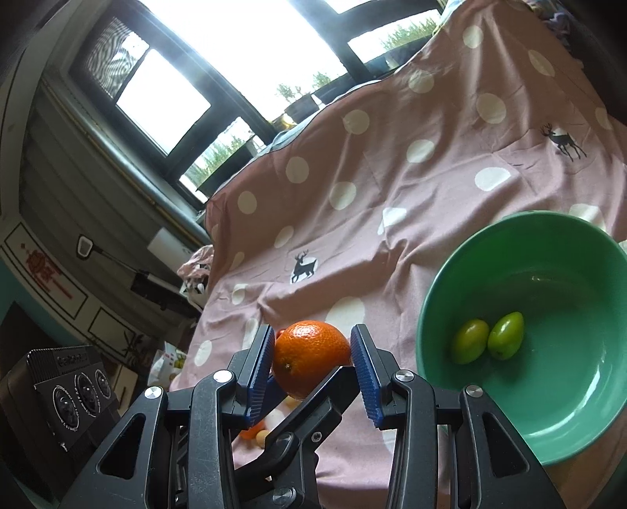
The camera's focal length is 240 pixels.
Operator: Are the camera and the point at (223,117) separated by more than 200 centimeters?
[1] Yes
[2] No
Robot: [2] No
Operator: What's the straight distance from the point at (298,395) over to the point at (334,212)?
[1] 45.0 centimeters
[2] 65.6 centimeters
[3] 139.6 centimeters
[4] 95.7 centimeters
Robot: [1] 45.0 centimeters
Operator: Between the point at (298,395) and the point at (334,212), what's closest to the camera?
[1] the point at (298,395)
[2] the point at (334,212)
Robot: [1] the point at (298,395)
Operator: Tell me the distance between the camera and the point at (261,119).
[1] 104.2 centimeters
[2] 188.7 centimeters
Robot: [1] 104.2 centimeters
